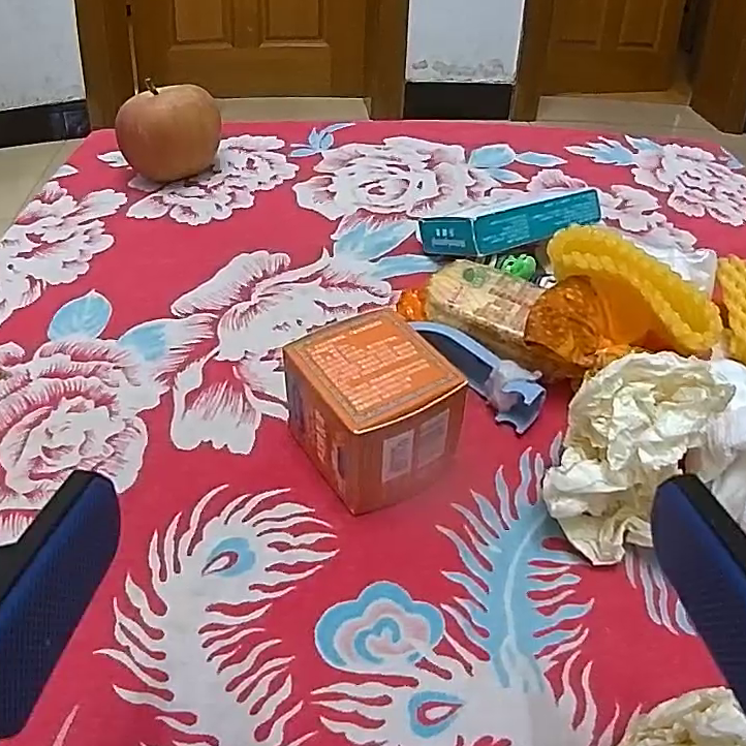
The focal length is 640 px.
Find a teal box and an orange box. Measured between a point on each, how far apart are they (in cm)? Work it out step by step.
Teal box: pixel (498, 228), depth ≈ 30.5 cm
Orange box: pixel (377, 410), depth ≈ 19.1 cm
Difference across the image ≈ 8.8 cm
Depth difference = 30.5 - 19.1 = 11.4 cm
Total distance = sqrt(difference across the image^2 + depth difference^2) = sqrt(8.8^2 + 11.4^2) = 14.4 cm
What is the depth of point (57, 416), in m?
0.235
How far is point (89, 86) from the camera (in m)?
1.712
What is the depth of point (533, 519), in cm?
21.0
